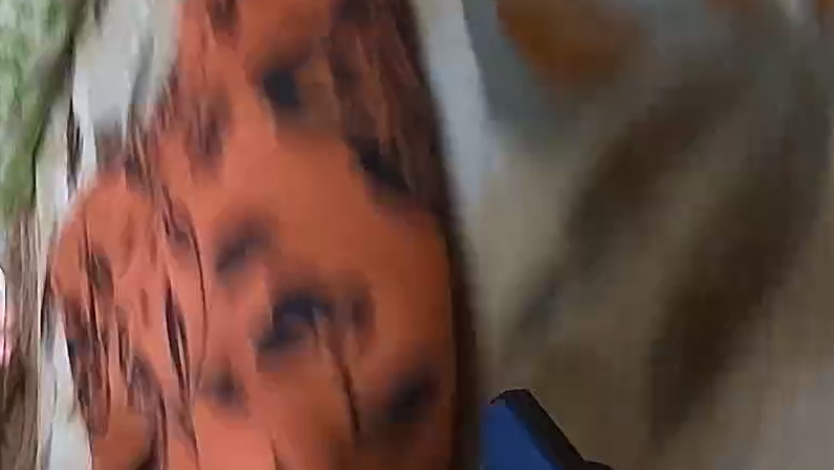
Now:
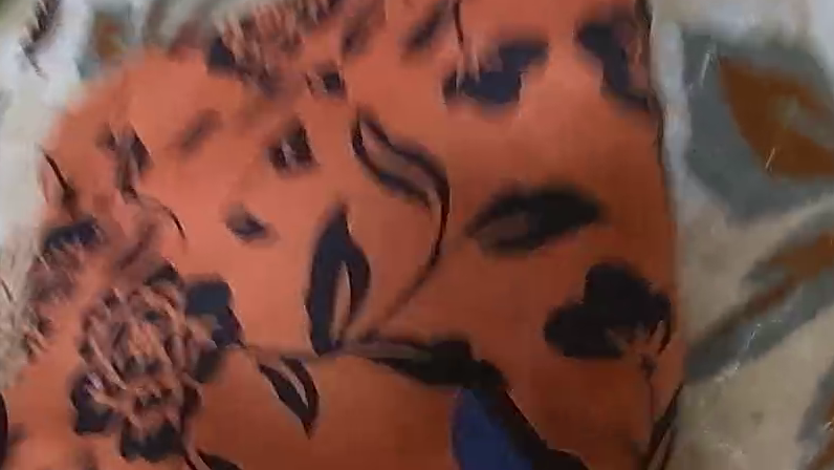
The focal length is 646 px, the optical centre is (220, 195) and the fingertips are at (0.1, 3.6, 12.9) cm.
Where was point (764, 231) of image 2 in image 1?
[576, 177]
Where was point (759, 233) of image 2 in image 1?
[570, 182]
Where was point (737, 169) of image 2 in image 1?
[533, 113]
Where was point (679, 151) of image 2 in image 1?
[471, 130]
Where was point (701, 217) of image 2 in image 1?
[507, 187]
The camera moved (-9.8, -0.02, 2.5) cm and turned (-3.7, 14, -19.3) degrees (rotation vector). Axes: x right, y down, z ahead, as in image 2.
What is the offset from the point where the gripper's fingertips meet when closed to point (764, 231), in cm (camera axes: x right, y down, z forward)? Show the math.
Same point in image 1: (576, 177)
Lens distortion: too large to triangulate
Depth ≈ 11.9 cm
Right of the camera ≈ 13.6 cm
Down from the camera ≈ 0.9 cm
Offset = (right, down, depth) − fingertips = (13.6, 0.9, 11.9) − (0.1, 3.6, 12.9) = (13.5, -2.7, -1.0) cm
Between the fingers? no
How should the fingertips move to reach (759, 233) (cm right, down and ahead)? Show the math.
Same point in image 1: (570, 182)
Lens distortion: too large to triangulate
Depth ≈ 12.0 cm
Right of the camera ≈ 13.5 cm
Down from the camera ≈ 0.9 cm
Offset = (right, down, depth) − fingertips = (13.5, 0.9, 12.0) − (0.1, 3.6, 12.9) = (13.4, -2.7, -0.9) cm
Between the fingers? no
